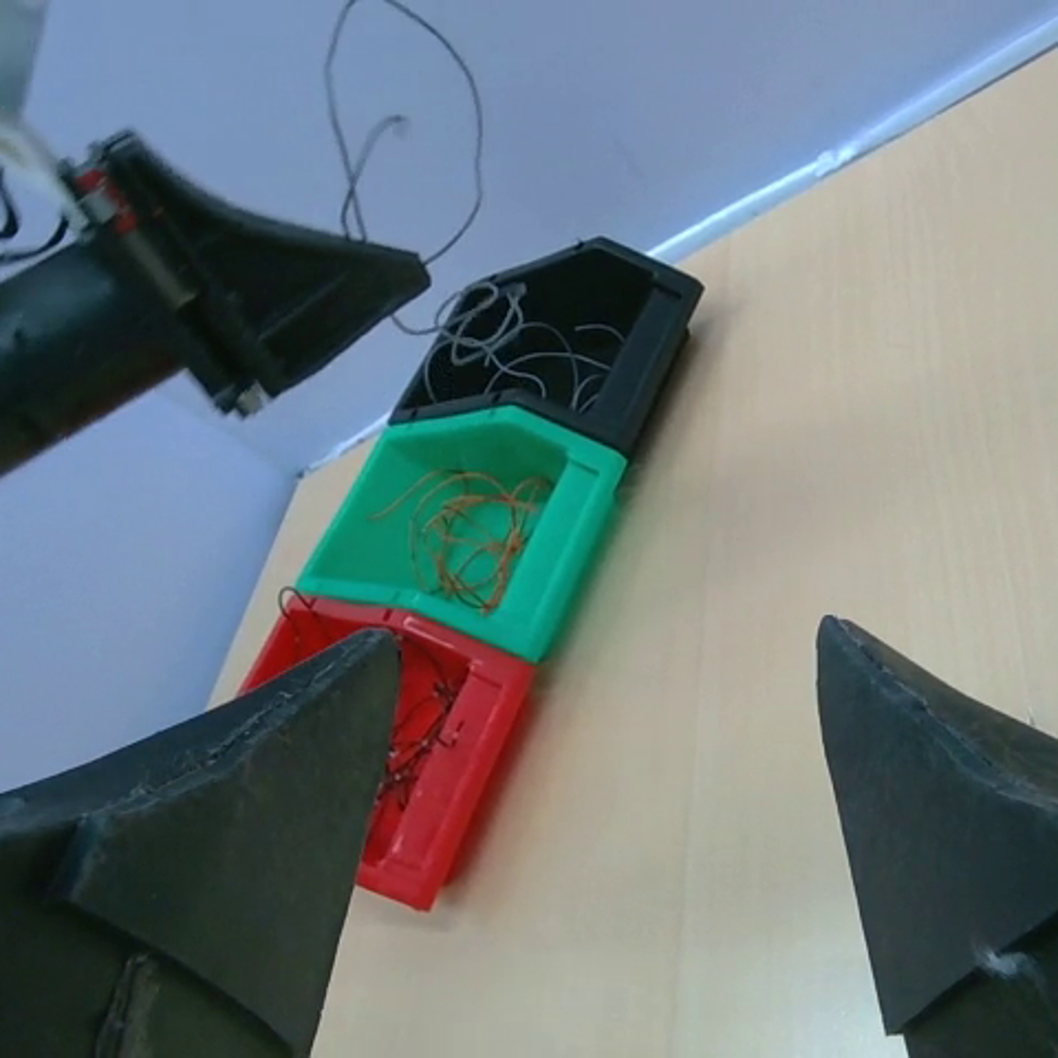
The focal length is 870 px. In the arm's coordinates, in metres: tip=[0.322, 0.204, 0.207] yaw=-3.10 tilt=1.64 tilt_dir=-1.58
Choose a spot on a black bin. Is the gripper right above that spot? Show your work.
Black bin: at (598, 303)
Where the gripper would land: (1029, 942)
Error right in the image ≈ -0.121 m
Error up in the image ≈ 0.396 m
Image right, in the arm's axes = (cos(yaw), sin(yaw)) = (cos(-3.10), sin(-3.10)) = (-0.999, -0.042)
Image up, in the arm's axes = (-sin(yaw), cos(yaw)) = (0.042, -0.999)
Move = error right · image right + error up · image up = -0.121 · (-0.999, -0.042) + 0.396 · (0.042, -0.999) = (0.138, -0.391) m
Target = tip + move = (0.322, 0.204) + (0.138, -0.391) = (0.460, -0.187) m
Distance to move = √(0.138² + (-0.391)²) = 0.415 m
Lined up (within 0.02 m)? 0.415 ≥ 0.02, so no
